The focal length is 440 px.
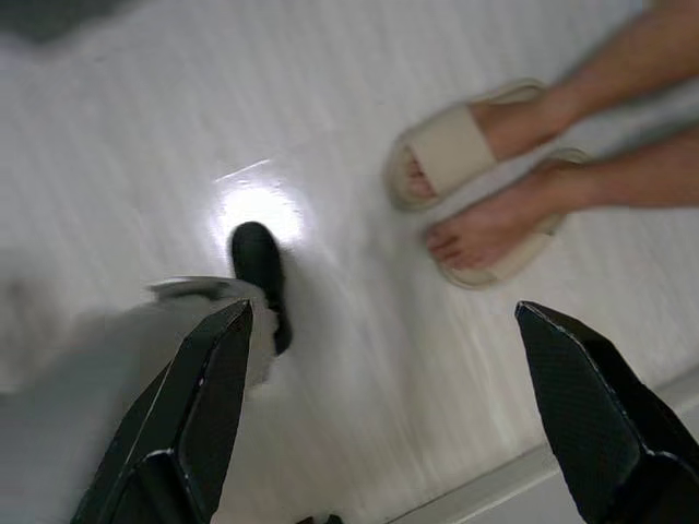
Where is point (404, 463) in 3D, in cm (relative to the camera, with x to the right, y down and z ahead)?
(8.0, 31.2, 65.3)

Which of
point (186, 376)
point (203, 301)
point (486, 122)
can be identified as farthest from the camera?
point (486, 122)

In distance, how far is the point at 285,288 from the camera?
0.65 m

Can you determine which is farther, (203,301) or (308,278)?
(308,278)

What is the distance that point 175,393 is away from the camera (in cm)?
7.6

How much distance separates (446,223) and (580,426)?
0.52m

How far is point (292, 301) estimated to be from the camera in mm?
641

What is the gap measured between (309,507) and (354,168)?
500 millimetres

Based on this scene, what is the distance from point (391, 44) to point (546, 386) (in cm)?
61.8

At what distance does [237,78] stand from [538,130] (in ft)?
1.33

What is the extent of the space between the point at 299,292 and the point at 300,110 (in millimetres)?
255

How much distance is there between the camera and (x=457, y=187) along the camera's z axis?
59.0 centimetres

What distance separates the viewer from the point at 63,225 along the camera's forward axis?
600mm

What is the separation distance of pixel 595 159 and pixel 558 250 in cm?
14.0

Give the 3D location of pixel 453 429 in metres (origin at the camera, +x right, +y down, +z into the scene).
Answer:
(0.153, 0.263, 0.656)

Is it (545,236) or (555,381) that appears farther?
(545,236)

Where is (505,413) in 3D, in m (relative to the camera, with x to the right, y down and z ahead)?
(0.230, 0.240, 0.660)

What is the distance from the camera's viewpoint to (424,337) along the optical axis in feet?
2.14

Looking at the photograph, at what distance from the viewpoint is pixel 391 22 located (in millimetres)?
628

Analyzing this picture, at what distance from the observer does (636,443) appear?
68 mm

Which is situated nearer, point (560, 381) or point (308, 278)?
point (560, 381)

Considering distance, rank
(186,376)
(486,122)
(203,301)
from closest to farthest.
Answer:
(186,376)
(203,301)
(486,122)

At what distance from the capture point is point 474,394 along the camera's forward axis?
656 millimetres
